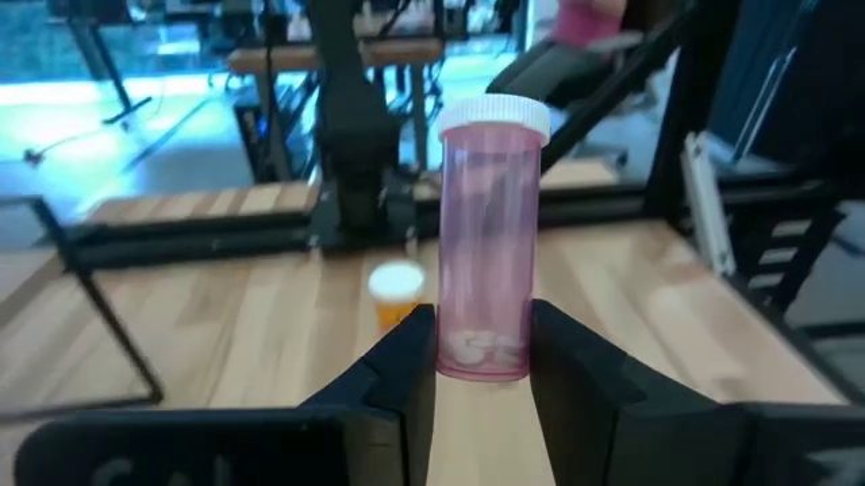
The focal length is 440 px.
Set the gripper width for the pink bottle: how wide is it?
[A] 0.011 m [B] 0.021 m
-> [B] 0.021 m
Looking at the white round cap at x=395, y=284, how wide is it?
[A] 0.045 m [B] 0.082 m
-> [A] 0.045 m
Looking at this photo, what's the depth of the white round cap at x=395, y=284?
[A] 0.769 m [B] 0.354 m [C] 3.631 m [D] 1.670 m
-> [B] 0.354 m
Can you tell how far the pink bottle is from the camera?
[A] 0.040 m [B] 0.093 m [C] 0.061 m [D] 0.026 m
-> [B] 0.093 m
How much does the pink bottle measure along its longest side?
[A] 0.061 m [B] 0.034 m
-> [A] 0.061 m
